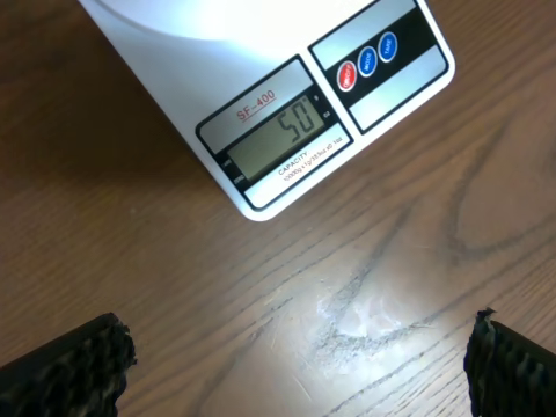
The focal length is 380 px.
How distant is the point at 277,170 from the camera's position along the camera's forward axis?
202 millimetres

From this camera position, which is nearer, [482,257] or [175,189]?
[175,189]

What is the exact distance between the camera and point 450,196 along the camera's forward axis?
23.2 centimetres

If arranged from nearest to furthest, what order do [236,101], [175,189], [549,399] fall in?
[549,399]
[236,101]
[175,189]

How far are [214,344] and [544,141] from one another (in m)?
0.248

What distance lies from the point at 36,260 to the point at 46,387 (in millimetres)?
161

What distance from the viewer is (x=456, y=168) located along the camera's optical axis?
0.232 meters

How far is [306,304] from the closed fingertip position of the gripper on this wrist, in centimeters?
13.3

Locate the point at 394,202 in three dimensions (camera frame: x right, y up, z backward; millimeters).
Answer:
(72, 4, -229)

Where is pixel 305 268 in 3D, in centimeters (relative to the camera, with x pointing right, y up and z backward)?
(1.7, -3.6, -22.4)

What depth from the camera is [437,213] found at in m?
0.232

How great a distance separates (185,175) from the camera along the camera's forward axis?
0.215 m

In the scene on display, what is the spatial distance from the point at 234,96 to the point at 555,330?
26.1 cm

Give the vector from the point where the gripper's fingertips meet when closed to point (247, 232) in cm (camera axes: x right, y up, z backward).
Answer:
(-2.3, 2.0, -12.5)

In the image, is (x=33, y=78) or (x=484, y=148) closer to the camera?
(x=33, y=78)

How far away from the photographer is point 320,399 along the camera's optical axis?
22.9cm

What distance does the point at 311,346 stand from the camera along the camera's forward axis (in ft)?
0.744

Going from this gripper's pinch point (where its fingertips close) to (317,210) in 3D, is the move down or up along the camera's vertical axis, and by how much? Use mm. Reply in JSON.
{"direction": "up", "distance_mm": 33}

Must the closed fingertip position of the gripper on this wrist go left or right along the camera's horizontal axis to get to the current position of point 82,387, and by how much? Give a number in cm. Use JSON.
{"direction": "left", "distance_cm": 4.8}

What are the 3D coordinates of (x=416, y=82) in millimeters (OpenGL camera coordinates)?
(79, 72, -209)

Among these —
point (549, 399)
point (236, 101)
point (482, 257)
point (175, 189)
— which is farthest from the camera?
point (482, 257)

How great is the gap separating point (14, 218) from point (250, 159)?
0.423ft

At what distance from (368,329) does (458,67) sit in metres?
0.174

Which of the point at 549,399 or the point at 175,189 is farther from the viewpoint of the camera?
the point at 175,189

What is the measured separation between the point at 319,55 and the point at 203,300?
0.150m

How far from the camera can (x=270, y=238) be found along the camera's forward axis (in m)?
0.221

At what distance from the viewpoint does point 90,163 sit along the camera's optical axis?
0.686 ft
